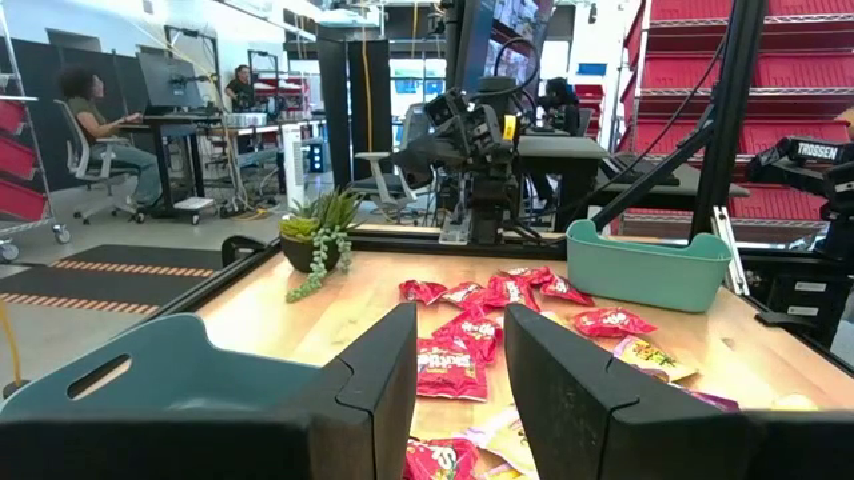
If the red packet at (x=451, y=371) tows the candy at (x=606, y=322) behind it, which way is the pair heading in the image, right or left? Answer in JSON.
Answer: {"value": "left"}
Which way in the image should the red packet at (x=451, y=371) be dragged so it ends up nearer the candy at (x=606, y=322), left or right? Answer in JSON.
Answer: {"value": "right"}
